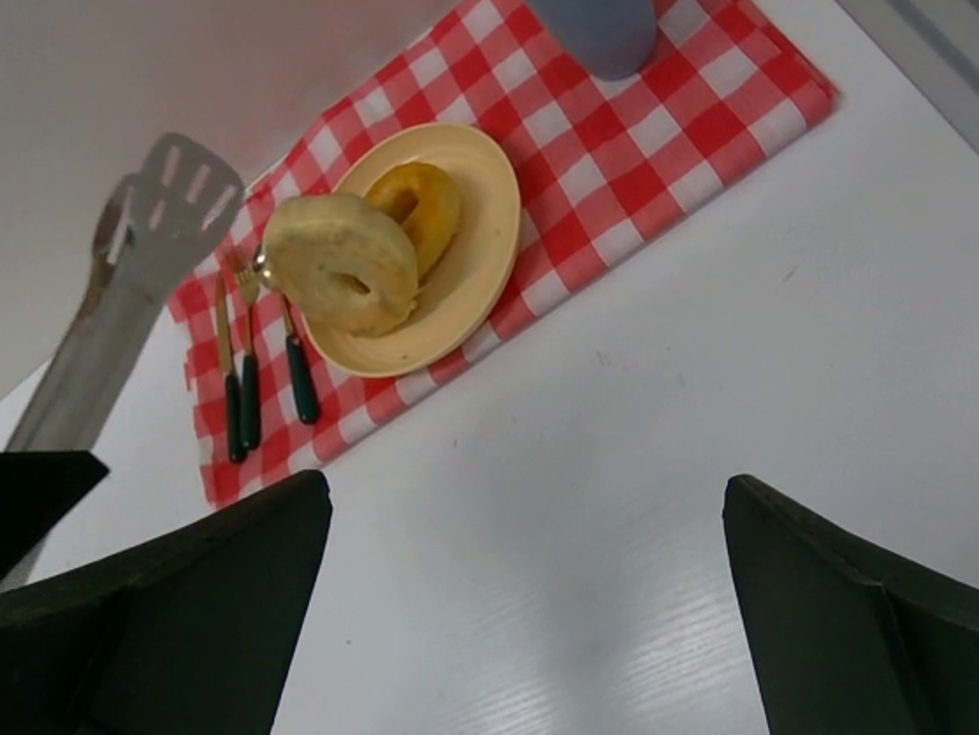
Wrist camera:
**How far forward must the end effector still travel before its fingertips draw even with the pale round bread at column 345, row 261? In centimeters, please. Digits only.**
28.1

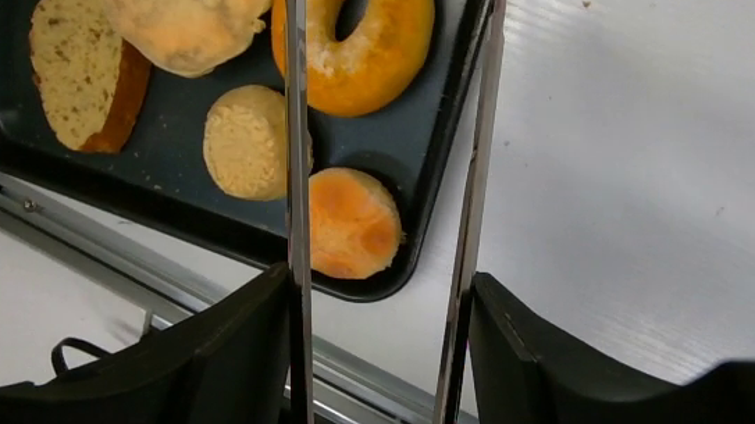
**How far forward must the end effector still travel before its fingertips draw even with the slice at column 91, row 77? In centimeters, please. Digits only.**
19.3

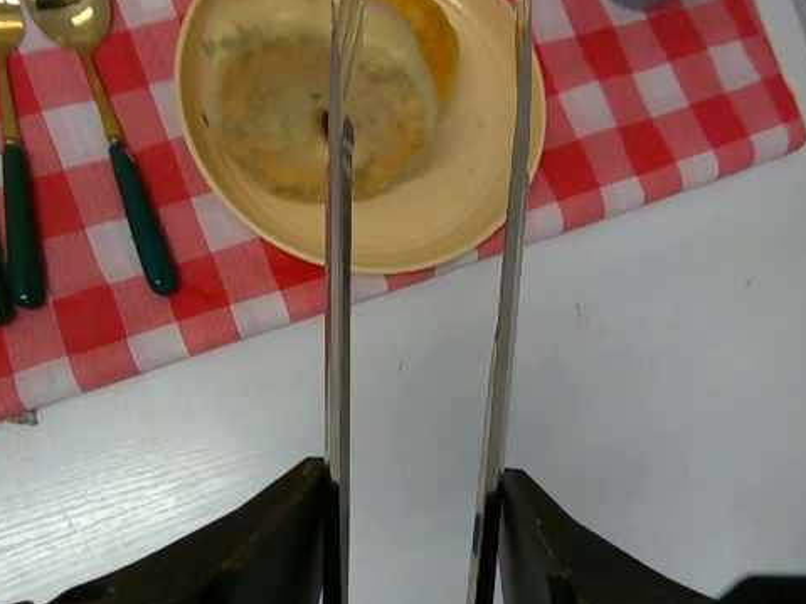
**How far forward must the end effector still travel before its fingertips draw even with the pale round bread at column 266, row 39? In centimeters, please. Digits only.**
21.2

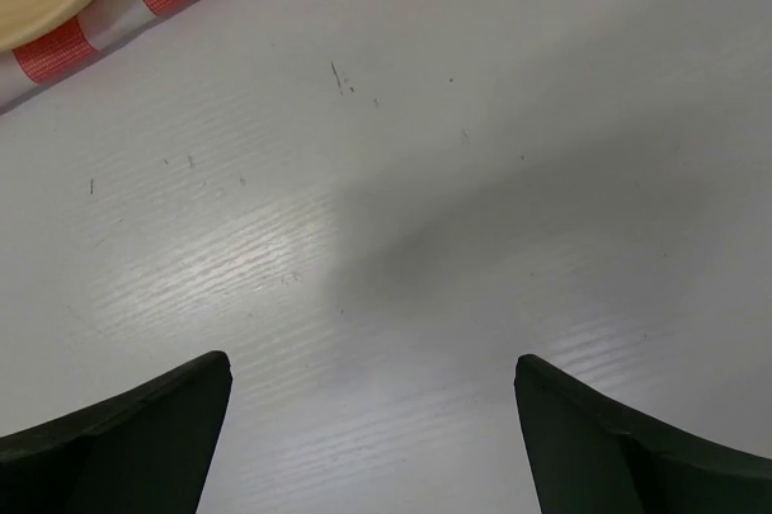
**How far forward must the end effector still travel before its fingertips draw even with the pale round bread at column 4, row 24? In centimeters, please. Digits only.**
11.3

